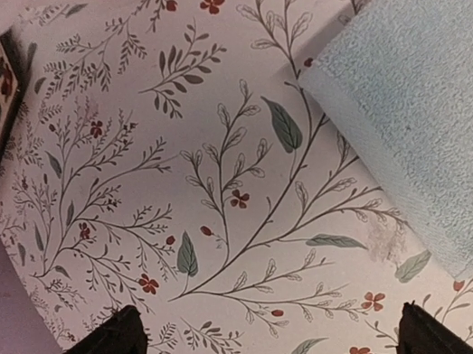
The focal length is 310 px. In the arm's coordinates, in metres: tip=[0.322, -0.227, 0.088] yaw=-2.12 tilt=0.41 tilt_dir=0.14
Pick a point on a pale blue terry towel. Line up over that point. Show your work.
Pale blue terry towel: at (439, 82)
Spot straight below the gripper: (311, 242)
Gap right in the image ~ 0.069 m
Gap up in the image ~ 0.090 m
Image right, in the arm's axes = (cos(yaw), sin(yaw)) = (cos(-2.12), sin(-2.12)) = (-0.522, -0.853)
Image up, in the arm's axes = (-sin(yaw), cos(yaw)) = (0.853, -0.522)
Move = gap right * image right + gap up * image up = 0.069 * (-0.522, -0.853) + 0.090 * (0.853, -0.522) = (0.041, -0.106) m
Target = tip + move = (0.322, -0.227) + (0.041, -0.106) = (0.363, -0.333) m
Distance to move = sqrt(0.041**2 + (-0.106)**2) = 0.114 m
Lined up before moving (within 0.02 m)? 0.114 >= 0.02, so no
